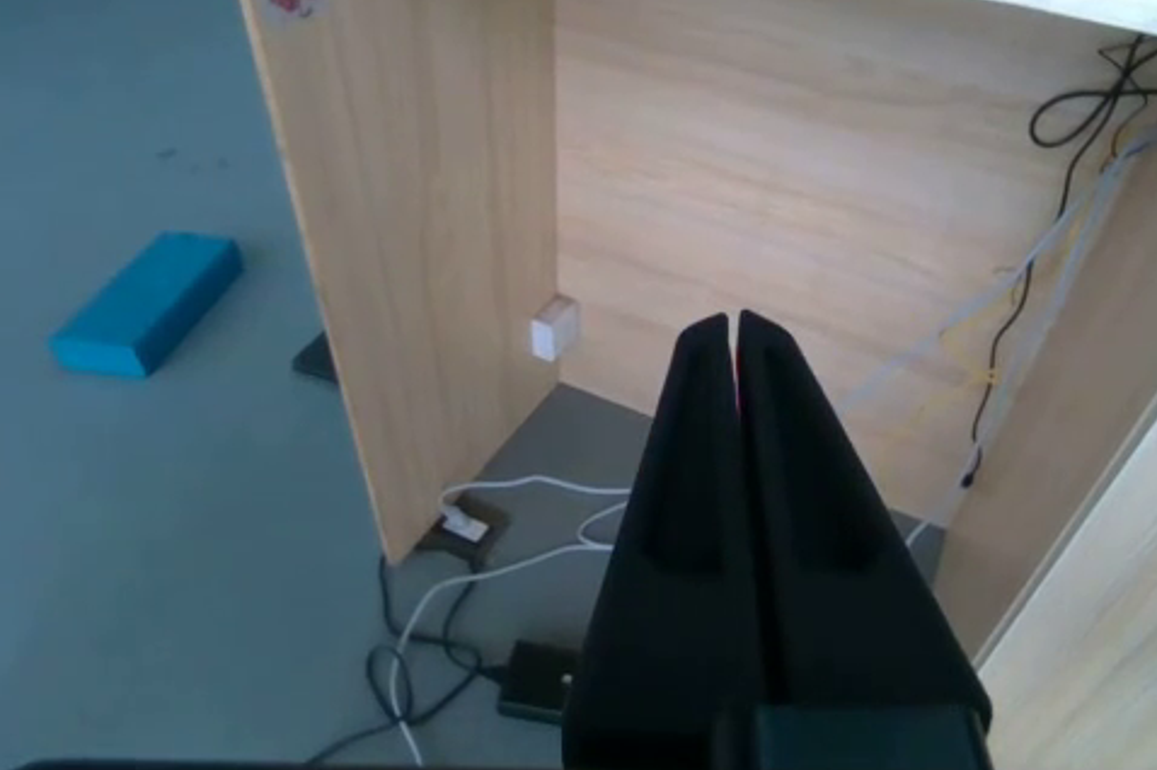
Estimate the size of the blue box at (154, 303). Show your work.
Actual size ≈ 33.7 cm
Opposite edges: (83, 372), (223, 238)
Apparent size = √((223 - 83)² + (372 - 238)²) = 194 px
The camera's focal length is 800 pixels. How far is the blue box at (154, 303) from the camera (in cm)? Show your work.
Depth = focal length × actual size / apparent size = 800 × 33.7 / 194 = 139.0 cm
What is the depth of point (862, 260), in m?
1.093
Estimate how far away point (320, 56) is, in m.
0.730
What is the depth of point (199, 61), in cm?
211.1
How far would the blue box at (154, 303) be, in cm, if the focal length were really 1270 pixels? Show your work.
Depth = focal length × actual size / apparent size = 1270 × 33.7 / 194 = 220.6 cm
